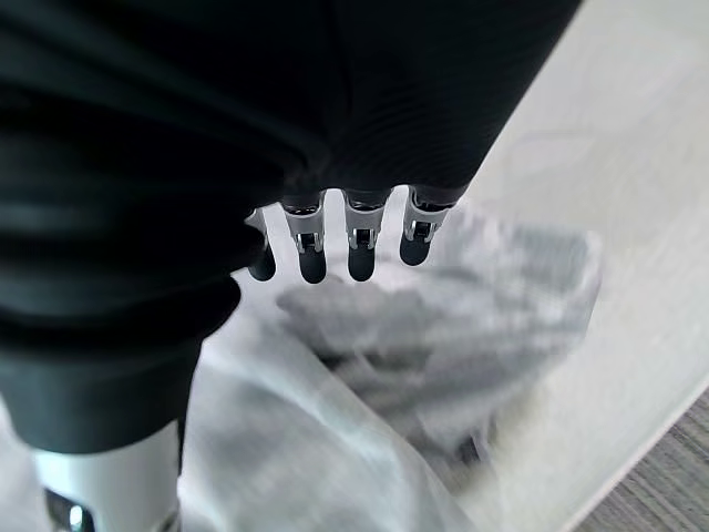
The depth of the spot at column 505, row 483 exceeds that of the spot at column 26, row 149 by 14.2 centimeters.
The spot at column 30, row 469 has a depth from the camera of 25.6 centimeters.
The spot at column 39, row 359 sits 5.2 centimeters from the camera.
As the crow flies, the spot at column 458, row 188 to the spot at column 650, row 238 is 17.5 centimeters.
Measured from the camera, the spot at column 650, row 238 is 20.6 centimeters away.
